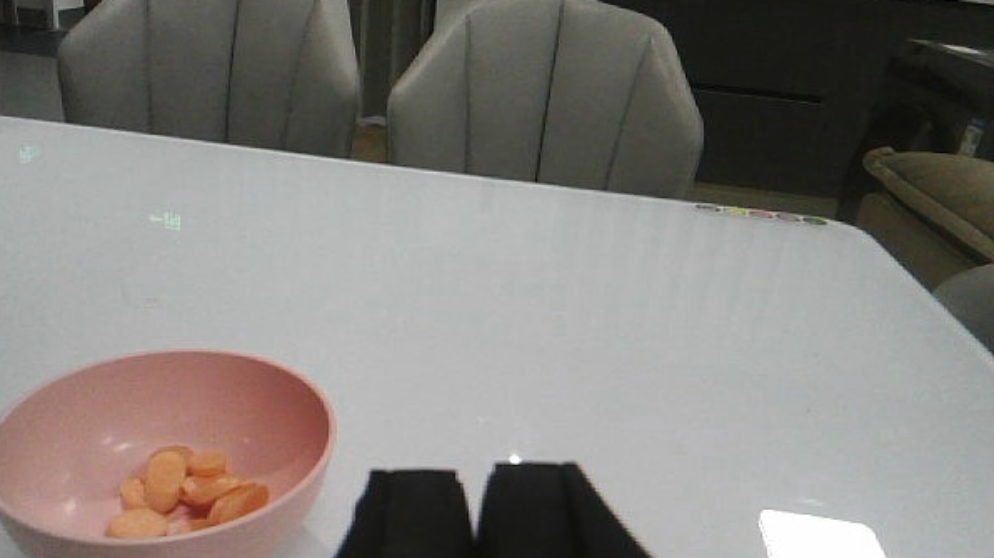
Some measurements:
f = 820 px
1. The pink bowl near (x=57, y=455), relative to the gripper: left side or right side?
Left
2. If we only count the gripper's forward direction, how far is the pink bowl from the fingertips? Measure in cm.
About 20.5 centimetres
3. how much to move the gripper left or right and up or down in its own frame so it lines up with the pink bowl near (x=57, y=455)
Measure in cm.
Left: 17.2 centimetres, down: 11.1 centimetres
